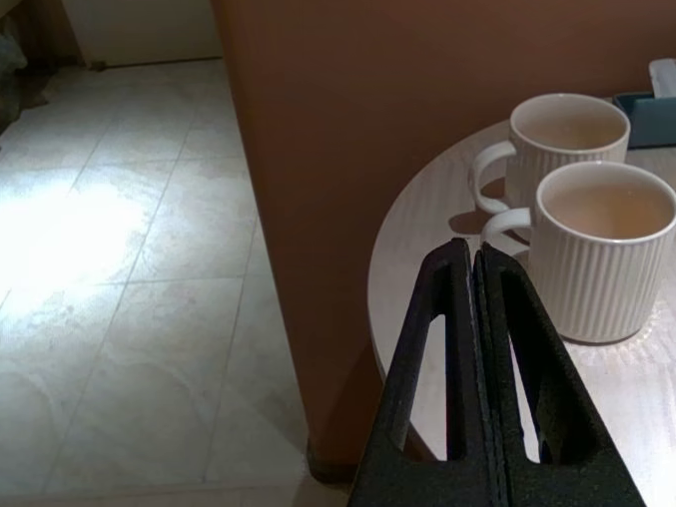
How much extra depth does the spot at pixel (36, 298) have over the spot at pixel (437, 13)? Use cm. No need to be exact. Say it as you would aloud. ninety-one centimetres
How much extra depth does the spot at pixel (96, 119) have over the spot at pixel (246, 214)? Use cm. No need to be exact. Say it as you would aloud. forty-six centimetres
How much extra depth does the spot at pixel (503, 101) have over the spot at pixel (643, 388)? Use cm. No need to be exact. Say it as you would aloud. thirty-three centimetres
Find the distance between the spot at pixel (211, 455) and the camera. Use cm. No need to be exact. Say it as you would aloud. one hundred twenty-one centimetres
